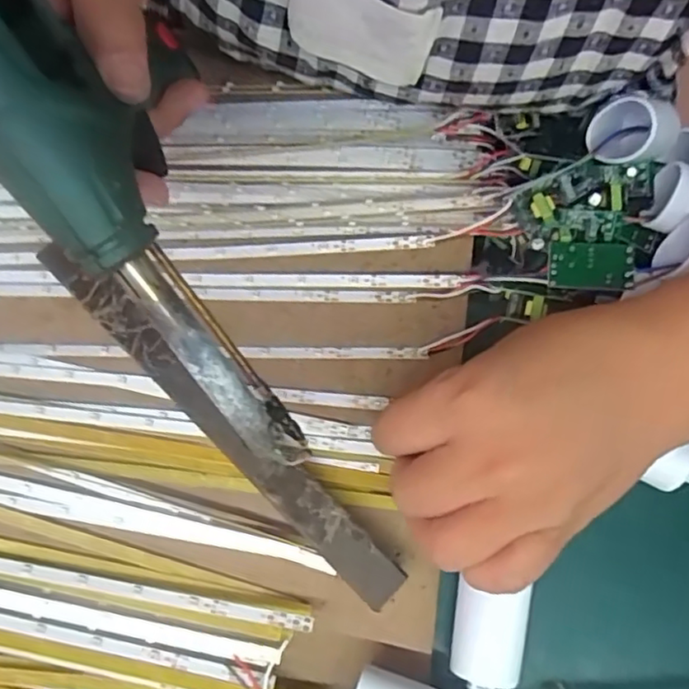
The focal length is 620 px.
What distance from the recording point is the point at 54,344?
0.294 metres

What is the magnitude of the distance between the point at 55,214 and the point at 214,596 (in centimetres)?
17.1

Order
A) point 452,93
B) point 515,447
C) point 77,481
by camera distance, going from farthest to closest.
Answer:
point 77,481, point 452,93, point 515,447

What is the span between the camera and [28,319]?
297 mm

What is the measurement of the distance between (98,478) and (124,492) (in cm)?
1.4

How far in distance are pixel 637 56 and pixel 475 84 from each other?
5.9 centimetres

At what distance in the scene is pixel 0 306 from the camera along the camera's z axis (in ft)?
0.978

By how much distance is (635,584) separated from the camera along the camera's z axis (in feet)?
0.926

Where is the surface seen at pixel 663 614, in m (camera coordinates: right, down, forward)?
(0.144, 0.122, 0.279)

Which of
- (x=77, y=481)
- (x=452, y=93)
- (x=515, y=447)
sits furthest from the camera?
(x=77, y=481)

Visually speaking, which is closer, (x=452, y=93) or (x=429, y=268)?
(x=452, y=93)

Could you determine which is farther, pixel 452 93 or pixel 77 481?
pixel 77 481

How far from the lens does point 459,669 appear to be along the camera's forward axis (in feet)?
0.839

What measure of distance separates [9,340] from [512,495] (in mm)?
238

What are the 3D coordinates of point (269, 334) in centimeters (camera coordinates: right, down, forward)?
(-3.6, -0.5, 29.7)

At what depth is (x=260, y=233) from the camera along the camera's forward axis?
0.985 feet

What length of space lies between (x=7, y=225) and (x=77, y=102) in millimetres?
137

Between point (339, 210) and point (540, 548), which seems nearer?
point (540, 548)

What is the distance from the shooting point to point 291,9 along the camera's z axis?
23.5 centimetres

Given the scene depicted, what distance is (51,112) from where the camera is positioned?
17.8 centimetres

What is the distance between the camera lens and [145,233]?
19.7 centimetres

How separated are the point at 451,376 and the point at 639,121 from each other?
17.2 cm

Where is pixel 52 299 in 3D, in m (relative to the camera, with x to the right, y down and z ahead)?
(-0.141, -0.022, 0.299)
